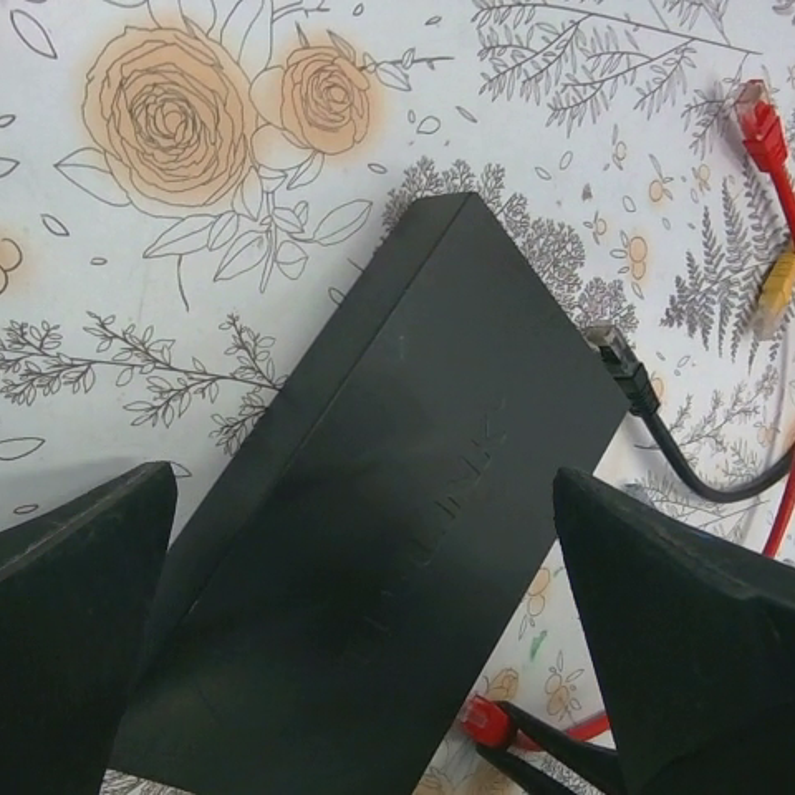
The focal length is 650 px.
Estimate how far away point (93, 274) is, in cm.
14.2
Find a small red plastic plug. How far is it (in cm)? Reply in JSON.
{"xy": [757, 120], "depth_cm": 26.5}
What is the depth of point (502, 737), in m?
0.226
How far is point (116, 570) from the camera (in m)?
0.118
